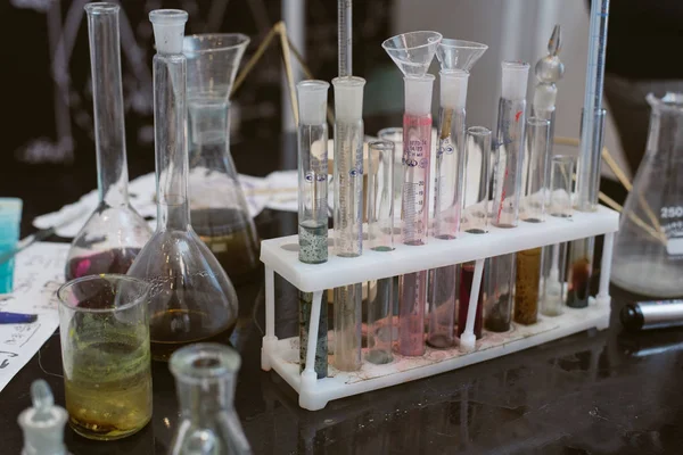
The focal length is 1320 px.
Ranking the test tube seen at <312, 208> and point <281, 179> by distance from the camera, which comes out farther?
Point <281, 179>.

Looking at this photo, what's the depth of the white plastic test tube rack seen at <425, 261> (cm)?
About 87.0cm.

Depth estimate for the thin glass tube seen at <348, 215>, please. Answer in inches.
About 33.8in.

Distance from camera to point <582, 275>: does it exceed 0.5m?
Yep.

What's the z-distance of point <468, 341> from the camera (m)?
About 0.902m.

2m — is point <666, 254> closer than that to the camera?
Yep.

